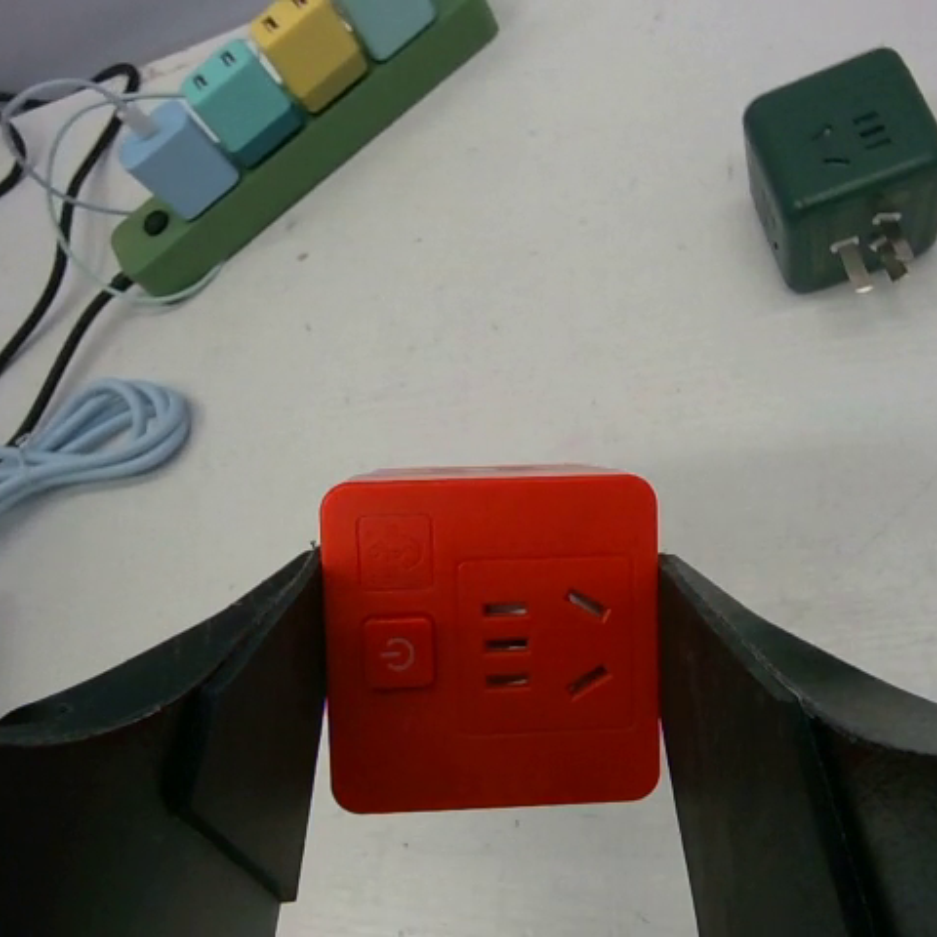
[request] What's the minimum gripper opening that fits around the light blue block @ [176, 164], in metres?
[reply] 0.040
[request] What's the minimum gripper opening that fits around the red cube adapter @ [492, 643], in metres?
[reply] 0.056
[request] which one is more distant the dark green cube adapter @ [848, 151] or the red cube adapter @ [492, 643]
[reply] dark green cube adapter
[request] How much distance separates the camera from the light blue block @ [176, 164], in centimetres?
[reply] 38.5
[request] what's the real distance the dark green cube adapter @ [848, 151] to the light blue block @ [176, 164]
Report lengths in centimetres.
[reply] 31.3
